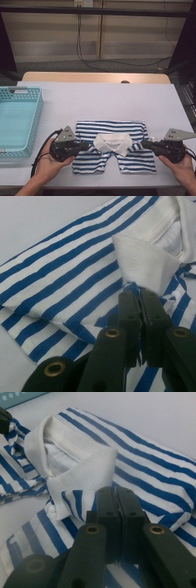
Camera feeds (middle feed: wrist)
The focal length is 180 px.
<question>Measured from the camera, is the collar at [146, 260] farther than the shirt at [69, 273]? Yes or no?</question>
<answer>no</answer>
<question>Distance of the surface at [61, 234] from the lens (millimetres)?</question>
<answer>About 216 millimetres from the camera.</answer>
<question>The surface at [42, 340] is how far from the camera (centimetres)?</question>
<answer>The depth is 14.6 centimetres.</answer>
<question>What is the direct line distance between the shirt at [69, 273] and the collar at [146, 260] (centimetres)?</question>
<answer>Around 8.1 centimetres.</answer>
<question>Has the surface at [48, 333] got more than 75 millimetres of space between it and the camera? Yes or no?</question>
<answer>yes</answer>
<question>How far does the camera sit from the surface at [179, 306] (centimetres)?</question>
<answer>It's roughly 16.0 centimetres from the lens.</answer>
